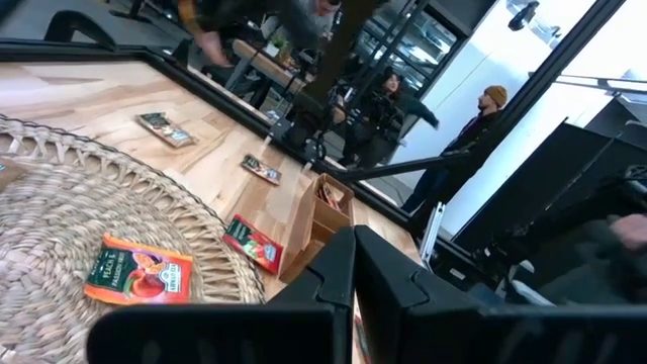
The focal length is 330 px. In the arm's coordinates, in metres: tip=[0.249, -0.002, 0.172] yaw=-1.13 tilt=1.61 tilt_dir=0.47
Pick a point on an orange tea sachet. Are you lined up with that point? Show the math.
Orange tea sachet: pixel (140, 273)
Going straight down, the gripper lands: below the picture
Gap right in the picture ≈ -0.078 m
Gap up in the picture ≈ 0.125 m
Picture right, in the arm's axes = (cos(yaw), sin(yaw)) = (cos(-1.13), sin(-1.13)) = (0.427, -0.904)
Picture up, in the arm's axes = (-sin(yaw), cos(yaw)) = (0.904, 0.427)
Move = gap right · picture right + gap up · picture up = -0.078 · (0.427, -0.904) + 0.125 · (0.904, 0.427) = (0.080, 0.124) m
New position = tip + move = (0.249, -0.002) + (0.080, 0.124) = (0.329, 0.122) m
Length of the move = √(0.080² + 0.124²) = 0.148 m
Lined up (within 0.02 m)? 0.148 ≥ 0.02, so no
